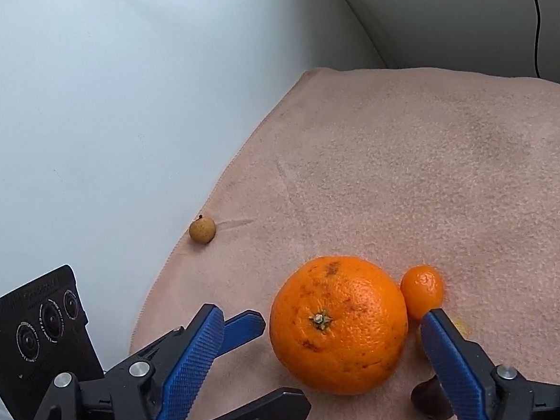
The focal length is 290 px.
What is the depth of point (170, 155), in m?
0.276
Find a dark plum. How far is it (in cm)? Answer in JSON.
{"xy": [432, 401], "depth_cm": 11.0}
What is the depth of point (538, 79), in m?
0.159
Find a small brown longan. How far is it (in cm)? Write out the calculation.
Pixel: (202, 230)
Endpoints: (192, 241), (213, 219)
Span in the image = √((213 − 192)² + (241 − 219)²) = 30 px
Physical span ≈ 3.2 cm
Depth = focal length × physical span / span in the image = 290 × 3.2 / 30 = 30.9 cm
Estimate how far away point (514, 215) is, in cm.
13.9
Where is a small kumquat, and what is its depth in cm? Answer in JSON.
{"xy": [422, 291], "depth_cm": 14.0}
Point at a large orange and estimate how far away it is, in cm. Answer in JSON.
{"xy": [339, 325], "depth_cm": 12.3}
